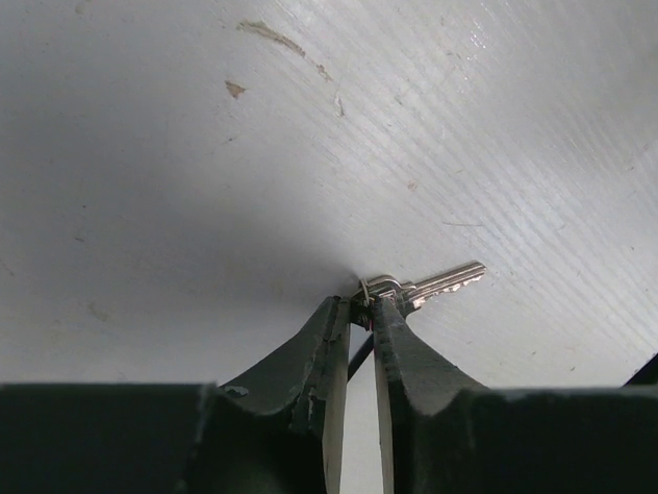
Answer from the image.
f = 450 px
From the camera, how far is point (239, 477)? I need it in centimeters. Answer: Approx. 3.7 centimeters
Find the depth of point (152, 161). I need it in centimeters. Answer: Approx. 12.1 centimeters
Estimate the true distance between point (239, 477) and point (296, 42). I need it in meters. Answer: Approx. 0.105 meters
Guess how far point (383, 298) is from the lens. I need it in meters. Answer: Approx. 0.138 meters
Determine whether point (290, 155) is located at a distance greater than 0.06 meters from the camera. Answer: Yep
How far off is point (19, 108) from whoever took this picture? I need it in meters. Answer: Approx. 0.110 meters
